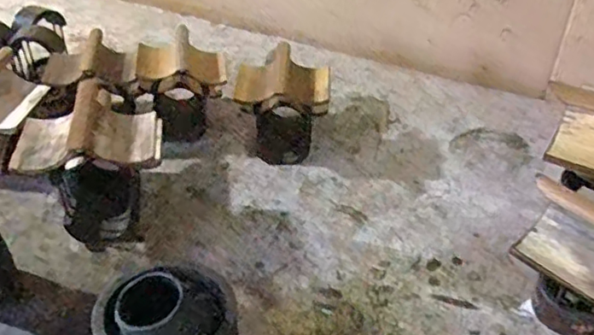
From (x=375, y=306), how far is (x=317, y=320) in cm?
5.8

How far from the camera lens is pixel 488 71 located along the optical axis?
83.0 cm

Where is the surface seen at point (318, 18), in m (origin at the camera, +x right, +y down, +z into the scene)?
(0.035, -0.241, 0.945)

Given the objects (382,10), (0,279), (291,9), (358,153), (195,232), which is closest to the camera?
(0,279)

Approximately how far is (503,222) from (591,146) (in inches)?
4.86

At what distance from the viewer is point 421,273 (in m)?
0.594

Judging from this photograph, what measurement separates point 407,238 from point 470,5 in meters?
0.367

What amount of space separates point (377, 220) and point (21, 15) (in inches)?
20.72

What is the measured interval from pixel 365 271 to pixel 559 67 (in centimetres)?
41.3

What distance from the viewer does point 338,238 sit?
63.5 cm

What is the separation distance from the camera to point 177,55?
2.320 ft

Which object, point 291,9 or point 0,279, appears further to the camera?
point 291,9

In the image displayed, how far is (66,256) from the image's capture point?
612 mm

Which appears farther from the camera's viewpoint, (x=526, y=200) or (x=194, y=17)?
(x=194, y=17)

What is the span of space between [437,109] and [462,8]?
0.145 meters

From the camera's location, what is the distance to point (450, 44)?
843 millimetres

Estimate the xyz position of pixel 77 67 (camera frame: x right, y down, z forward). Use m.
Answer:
(-0.266, -0.121, 0.709)

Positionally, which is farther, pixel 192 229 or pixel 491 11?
pixel 491 11

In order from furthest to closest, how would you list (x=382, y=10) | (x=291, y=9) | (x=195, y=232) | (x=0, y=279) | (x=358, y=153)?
(x=291, y=9), (x=382, y=10), (x=358, y=153), (x=195, y=232), (x=0, y=279)

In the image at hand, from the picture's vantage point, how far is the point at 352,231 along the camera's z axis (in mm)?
642

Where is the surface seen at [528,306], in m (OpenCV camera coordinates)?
(0.221, 0.133, 0.559)

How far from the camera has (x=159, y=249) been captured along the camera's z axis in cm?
62.7

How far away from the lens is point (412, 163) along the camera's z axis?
72.1 cm
